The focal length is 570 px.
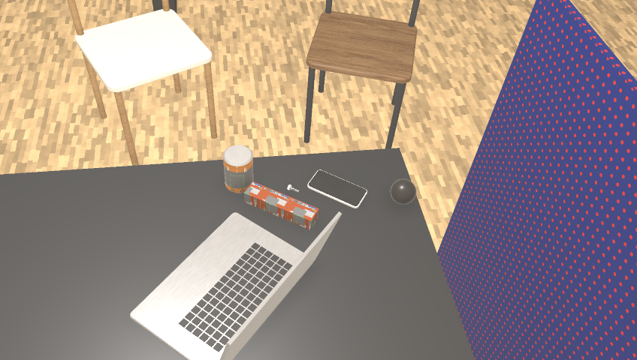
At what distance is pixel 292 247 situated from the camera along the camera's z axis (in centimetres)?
136.7

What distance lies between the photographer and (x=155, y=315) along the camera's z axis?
122.3 cm

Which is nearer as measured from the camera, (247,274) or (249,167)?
(247,274)

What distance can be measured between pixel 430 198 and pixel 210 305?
4.779 ft

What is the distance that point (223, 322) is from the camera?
1.22 m

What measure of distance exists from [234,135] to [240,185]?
125.3 cm

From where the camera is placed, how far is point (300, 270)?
1186 mm

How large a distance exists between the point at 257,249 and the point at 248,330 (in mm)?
316

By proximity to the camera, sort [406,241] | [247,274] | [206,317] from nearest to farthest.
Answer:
[206,317]
[247,274]
[406,241]

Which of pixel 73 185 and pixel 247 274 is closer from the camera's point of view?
pixel 247 274

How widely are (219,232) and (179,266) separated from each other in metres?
0.13

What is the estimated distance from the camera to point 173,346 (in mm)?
1179

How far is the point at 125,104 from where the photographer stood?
2.77m

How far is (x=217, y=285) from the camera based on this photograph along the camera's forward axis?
4.205ft

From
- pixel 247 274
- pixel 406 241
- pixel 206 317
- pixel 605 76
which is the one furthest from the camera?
pixel 406 241

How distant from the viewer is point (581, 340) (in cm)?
126.9

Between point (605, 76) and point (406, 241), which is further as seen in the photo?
point (406, 241)

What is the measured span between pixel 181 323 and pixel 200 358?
9.1 cm

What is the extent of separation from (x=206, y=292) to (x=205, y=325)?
0.08m

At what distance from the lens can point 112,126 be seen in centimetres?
265.9

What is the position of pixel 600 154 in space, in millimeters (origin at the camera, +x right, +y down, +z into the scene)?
(571, -51, 1157)

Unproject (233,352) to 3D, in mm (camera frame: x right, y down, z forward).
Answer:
(-162, 331, 1096)

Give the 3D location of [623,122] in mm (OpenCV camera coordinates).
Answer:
(579, -109, 1083)
